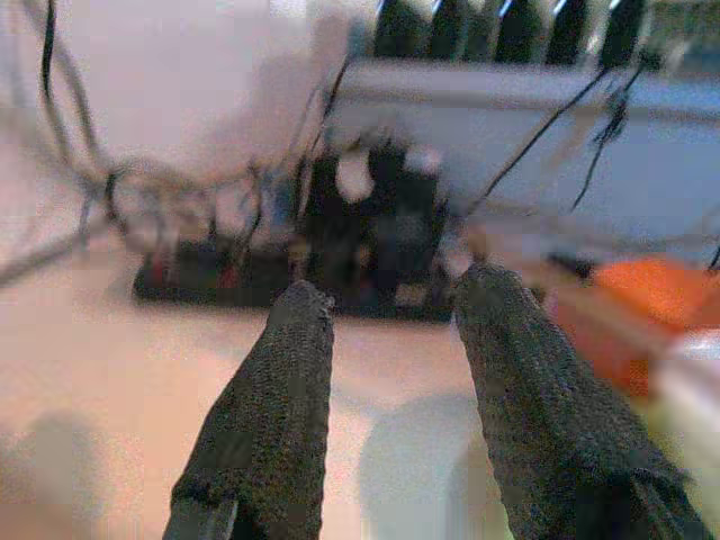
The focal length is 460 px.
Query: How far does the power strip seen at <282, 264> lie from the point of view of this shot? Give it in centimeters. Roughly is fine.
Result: around 38 centimeters
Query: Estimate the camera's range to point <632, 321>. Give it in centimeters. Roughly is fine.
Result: around 29 centimeters
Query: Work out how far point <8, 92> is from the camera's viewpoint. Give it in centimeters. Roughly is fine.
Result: around 35 centimeters
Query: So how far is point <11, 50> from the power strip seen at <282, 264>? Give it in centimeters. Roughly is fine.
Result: around 26 centimeters
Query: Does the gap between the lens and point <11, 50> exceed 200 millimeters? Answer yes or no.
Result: yes
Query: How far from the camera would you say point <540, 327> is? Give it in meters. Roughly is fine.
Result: around 0.07 meters
